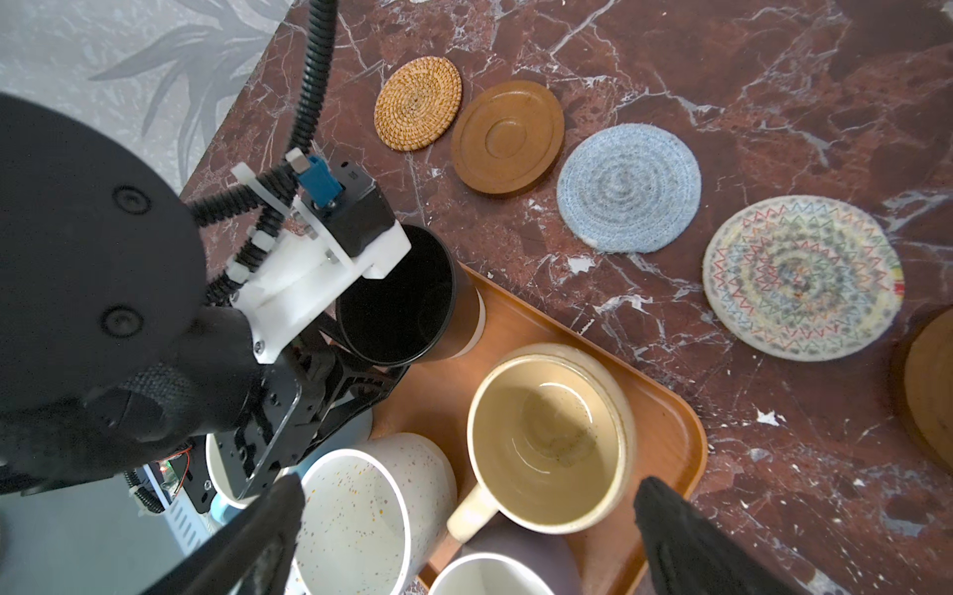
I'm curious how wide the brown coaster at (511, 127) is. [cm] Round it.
11 cm
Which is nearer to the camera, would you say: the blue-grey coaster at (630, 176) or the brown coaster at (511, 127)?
The blue-grey coaster
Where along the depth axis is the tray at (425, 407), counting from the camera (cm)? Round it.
30 cm
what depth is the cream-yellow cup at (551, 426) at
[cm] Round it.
26 cm
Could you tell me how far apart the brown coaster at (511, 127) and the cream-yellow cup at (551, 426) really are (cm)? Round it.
26 cm
